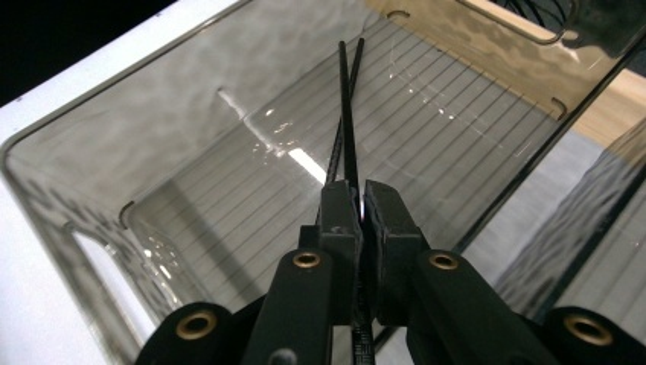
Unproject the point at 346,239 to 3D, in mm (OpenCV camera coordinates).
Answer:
(5, 13, 74)

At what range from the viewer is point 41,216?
12.4cm

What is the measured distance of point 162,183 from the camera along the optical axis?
21.0 cm

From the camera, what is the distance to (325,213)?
8.4 centimetres

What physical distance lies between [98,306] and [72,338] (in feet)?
0.320

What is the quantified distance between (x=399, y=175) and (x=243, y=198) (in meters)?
0.096

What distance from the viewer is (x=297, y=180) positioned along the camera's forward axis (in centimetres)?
20.4

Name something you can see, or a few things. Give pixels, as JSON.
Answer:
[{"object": "black chopstick", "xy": [346, 114]}]

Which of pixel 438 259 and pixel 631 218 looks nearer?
pixel 438 259

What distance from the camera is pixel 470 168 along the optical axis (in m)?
0.200

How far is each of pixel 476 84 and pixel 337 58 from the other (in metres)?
0.099

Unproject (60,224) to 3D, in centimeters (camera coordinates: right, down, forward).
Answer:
(-10.4, 1.7, 13.1)

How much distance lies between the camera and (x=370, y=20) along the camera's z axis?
0.254 metres

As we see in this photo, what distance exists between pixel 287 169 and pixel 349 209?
4.95 inches

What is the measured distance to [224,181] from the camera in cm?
20.8

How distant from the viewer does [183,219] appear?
0.199m

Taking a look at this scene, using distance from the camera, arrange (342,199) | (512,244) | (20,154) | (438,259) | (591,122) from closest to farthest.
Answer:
1. (438,259)
2. (342,199)
3. (20,154)
4. (512,244)
5. (591,122)

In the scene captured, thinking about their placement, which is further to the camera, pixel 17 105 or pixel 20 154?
pixel 17 105
